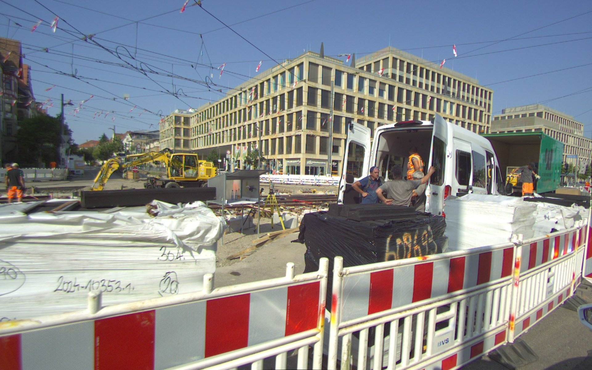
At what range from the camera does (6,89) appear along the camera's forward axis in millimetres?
49607

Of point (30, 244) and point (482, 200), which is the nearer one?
point (30, 244)

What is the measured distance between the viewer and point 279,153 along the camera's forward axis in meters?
54.4

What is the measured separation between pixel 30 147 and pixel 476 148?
62.4 meters

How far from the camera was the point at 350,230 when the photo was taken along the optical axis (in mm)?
2139

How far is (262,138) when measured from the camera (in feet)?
198

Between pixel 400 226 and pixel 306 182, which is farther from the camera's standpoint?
pixel 306 182

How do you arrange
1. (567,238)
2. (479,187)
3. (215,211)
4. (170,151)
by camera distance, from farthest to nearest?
1. (170,151)
2. (215,211)
3. (479,187)
4. (567,238)

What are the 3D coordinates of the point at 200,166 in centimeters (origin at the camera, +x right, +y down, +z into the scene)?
(-731, -152, 2271)

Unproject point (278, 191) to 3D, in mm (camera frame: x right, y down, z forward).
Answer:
(-1328, 307, 20363)

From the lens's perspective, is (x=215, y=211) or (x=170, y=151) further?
(x=170, y=151)

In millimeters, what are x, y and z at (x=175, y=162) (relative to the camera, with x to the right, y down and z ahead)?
(-9125, -1739, 22508)

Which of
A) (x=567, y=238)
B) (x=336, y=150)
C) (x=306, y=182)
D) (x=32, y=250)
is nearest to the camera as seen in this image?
(x=567, y=238)

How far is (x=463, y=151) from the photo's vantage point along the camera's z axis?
6.74 metres

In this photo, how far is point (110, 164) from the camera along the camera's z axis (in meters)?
20.7

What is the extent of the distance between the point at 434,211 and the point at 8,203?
14.7 metres

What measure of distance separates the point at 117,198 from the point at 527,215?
1497 cm

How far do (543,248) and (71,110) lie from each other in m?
29.6

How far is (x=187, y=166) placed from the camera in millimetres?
22283

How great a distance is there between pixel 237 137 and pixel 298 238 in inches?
2578

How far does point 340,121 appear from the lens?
175ft

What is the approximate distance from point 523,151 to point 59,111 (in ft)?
204

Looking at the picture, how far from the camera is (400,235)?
220cm
